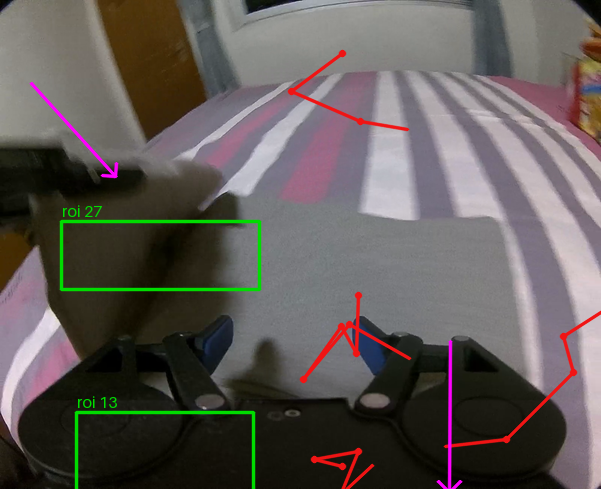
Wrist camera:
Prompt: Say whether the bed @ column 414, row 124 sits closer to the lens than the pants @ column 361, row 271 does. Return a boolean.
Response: False

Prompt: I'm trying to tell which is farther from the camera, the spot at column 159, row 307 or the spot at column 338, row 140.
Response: That's the spot at column 338, row 140.

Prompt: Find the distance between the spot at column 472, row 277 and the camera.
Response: Close to 18.4 cm.

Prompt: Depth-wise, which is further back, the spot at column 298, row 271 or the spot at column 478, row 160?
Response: The farther one is the spot at column 478, row 160.

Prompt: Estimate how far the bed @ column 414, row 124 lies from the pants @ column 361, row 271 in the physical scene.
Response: Roughly 37.1 cm.

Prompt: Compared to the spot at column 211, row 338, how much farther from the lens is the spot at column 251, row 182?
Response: By about 27.7 cm.

